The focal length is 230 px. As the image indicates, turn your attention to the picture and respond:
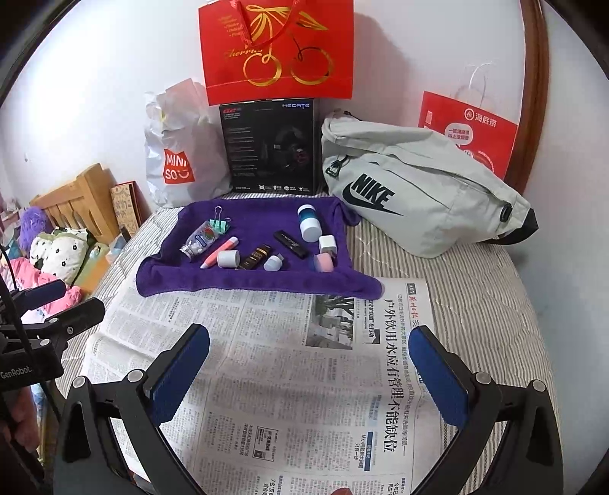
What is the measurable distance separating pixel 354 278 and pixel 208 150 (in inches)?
16.68

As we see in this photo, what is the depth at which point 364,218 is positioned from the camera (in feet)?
1.521

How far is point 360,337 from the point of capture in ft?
0.954

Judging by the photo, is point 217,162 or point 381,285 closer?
point 381,285

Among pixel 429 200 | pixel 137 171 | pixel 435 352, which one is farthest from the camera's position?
pixel 137 171

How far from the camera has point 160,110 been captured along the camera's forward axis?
12.34 inches

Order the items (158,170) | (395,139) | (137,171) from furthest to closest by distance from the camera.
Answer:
(137,171) → (158,170) → (395,139)

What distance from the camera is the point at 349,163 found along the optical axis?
45.3 centimetres

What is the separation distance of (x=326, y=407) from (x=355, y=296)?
165 mm

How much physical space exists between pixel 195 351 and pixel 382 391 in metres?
0.220

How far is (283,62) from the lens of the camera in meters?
0.323

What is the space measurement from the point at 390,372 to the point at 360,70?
58.3 cm

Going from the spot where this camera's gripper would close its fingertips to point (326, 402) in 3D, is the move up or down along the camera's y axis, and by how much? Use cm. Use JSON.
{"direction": "down", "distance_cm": 12.4}

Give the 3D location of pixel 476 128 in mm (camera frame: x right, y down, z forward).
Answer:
(356, -276, 347)

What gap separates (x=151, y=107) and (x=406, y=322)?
587mm

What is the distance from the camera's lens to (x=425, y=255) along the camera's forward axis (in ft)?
1.270

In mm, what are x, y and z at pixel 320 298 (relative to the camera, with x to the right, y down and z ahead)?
(15, 58, 338)

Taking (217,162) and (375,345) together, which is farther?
(217,162)

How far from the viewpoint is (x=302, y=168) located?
503 mm

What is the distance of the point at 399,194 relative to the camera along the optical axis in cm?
36.3

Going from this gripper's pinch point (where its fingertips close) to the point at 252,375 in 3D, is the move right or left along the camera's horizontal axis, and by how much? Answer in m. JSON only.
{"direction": "left", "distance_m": 0.069}

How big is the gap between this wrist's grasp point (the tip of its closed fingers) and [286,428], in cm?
16.8

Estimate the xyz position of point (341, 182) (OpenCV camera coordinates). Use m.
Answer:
(0.067, -0.159, 0.468)

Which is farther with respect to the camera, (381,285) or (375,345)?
(381,285)

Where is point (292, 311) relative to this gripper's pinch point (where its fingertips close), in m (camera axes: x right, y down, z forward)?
(-0.025, 0.038, 0.194)

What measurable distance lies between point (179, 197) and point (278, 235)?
30.2 centimetres

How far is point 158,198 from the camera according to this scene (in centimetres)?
52.0
